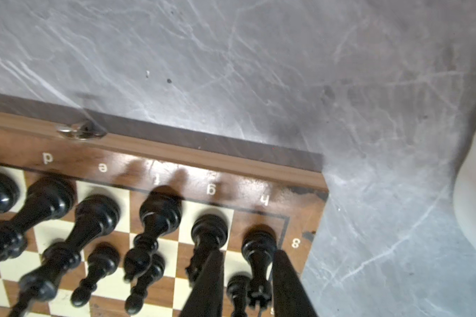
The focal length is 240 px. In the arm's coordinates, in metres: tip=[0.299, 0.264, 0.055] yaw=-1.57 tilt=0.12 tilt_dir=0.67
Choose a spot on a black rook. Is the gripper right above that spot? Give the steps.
Black rook: at (259, 244)
Where the gripper would land: (248, 216)
Error right in the image: about 0.006 m
Error up in the image: about -0.009 m
Image right, in the arm's axes = (cos(yaw), sin(yaw)) = (cos(-1.57), sin(-1.57)) = (0.001, -1.000)
Image up, in the arm's axes = (-sin(yaw), cos(yaw)) = (1.000, 0.001)
Move = error right * image right + error up * image up = 0.006 * (0.001, -1.000) + (-0.009) * (1.000, 0.001) = (-0.009, -0.006) m
Goal = tip + move = (0.299, 0.264) + (-0.009, -0.006) = (0.290, 0.258) m
Length of the move = sqrt((-0.009)^2 + (-0.006)^2) = 0.011 m
Lined up (within 0.02 m)? 0.011 < 0.02, so yes
